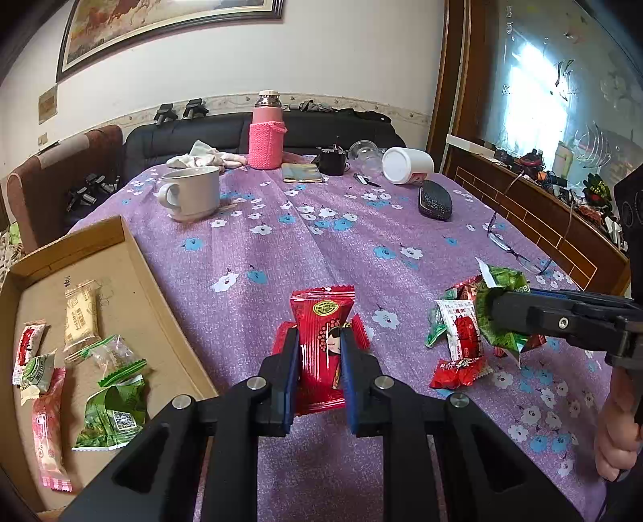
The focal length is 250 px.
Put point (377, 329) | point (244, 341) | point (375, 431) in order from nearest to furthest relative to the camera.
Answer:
1. point (375, 431)
2. point (244, 341)
3. point (377, 329)

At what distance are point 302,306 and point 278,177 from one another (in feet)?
1.37

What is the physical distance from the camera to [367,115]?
1412mm

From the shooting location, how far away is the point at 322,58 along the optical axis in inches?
47.63

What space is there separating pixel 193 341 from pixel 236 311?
0.04 metres

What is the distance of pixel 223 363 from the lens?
0.510 feet

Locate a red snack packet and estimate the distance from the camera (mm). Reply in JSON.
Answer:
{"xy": [324, 341], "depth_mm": 111}

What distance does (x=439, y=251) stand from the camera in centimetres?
30.6

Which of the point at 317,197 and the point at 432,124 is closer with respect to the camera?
the point at 317,197

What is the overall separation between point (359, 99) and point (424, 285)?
67.00 inches

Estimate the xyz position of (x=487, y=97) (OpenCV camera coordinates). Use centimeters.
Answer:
(105.4, -108.4, 99.4)

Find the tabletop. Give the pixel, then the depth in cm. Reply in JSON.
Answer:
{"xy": [306, 245], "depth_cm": 27.8}

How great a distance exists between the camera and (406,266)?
26.3cm

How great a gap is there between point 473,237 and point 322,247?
265 millimetres

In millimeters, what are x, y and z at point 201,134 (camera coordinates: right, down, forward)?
(-692, -793, 1171)

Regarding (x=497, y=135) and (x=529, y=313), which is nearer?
(x=529, y=313)

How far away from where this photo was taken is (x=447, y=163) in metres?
1.31

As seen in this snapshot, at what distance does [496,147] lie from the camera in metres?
1.06

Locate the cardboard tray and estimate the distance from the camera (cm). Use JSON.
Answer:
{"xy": [133, 257], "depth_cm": 21.5}

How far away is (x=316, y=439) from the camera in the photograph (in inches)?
4.83
